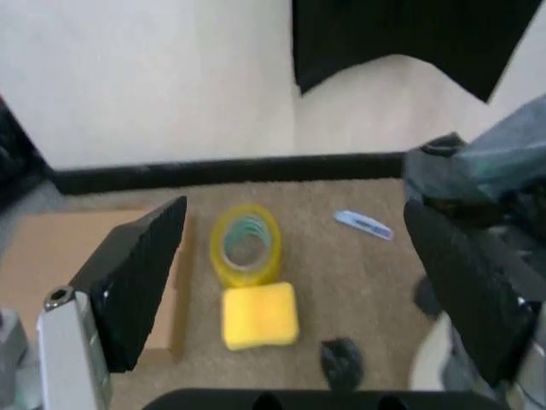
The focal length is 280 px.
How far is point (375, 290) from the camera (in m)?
0.474
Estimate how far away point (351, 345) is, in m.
0.429
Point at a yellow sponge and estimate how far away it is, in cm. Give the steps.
Position in the image: (260, 313)
Endpoints: (223, 320), (296, 312)
Size in the image = sqrt((296 - 223)^2 + (320 - 312)^2) = 73 px
Physical size: about 11.4 cm
Distance = focal length * physical size / size in the image = 280 * 11.4 / 73 = 43.7 cm
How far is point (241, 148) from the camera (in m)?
0.531
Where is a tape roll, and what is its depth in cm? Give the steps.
Position in the image: (247, 221)
Endpoints: (210, 245), (281, 245)
Size in the image = 281 - 210 = 71 px
Physical size: about 12.0 cm
Distance = focal length * physical size / size in the image = 280 * 12.0 / 71 = 47.3 cm
